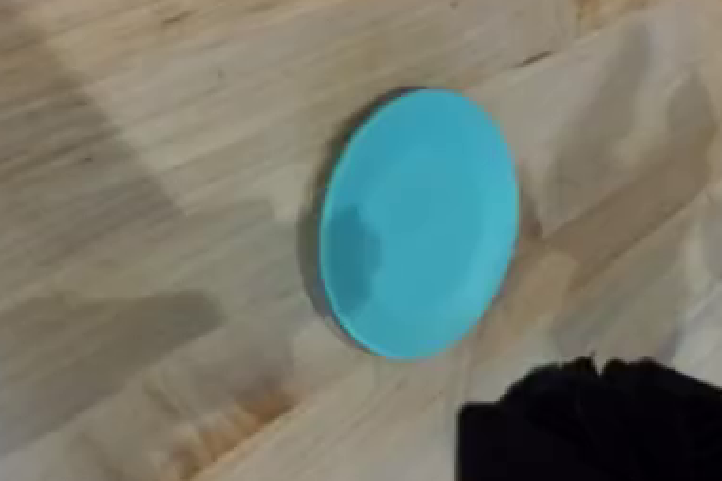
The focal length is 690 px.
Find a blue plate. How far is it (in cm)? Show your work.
Position in the image: (418, 219)
Opposite edges: (418, 92), (418, 358)
Size in the image = 358 - 92 = 266 px
Real size ≈ 11.4 cm
Depth = focal length · real size / size in the image = 690 · 11.4 / 266 = 29.6 cm
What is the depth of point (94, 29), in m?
0.20
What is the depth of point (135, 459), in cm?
23.8
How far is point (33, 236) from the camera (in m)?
0.20
